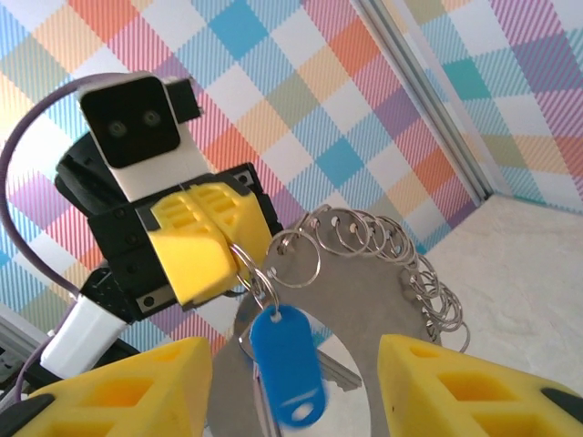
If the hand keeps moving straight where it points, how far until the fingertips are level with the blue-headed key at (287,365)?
2.7 centimeters.
